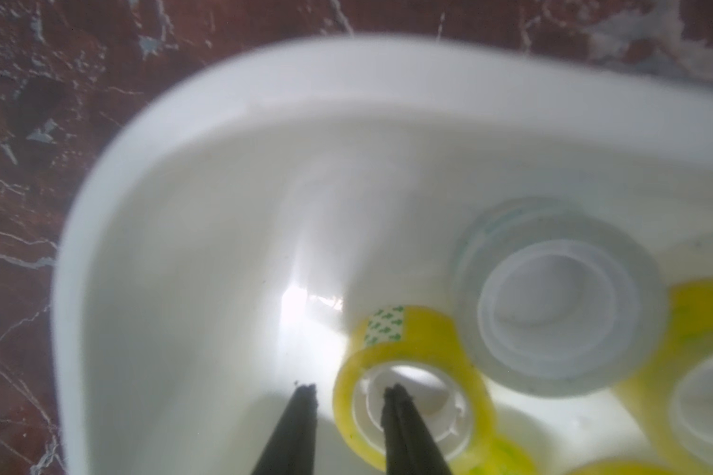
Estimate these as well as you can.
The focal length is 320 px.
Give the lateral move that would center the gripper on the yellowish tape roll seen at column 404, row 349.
Right: 1.5 cm.

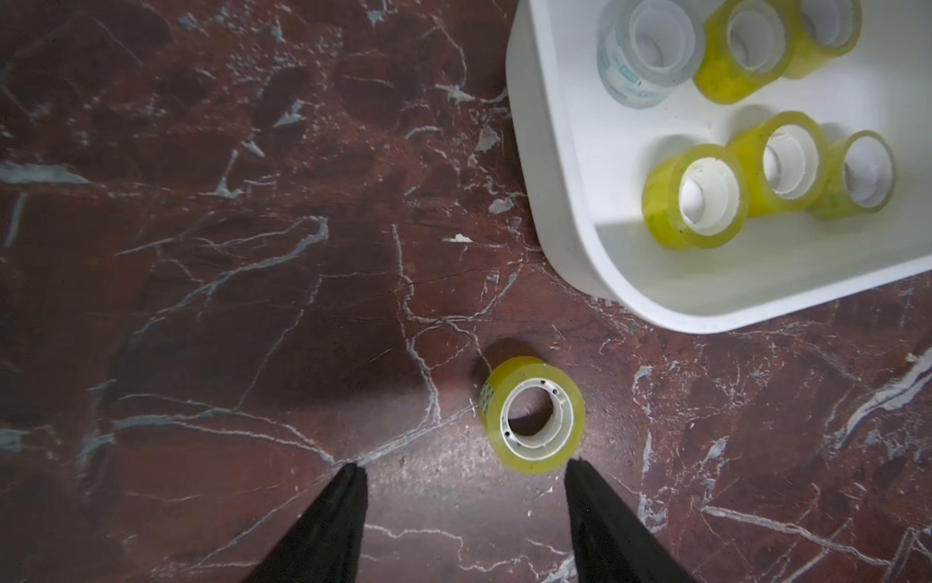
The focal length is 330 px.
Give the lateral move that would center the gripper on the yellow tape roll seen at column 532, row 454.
Right: 3.1 cm.

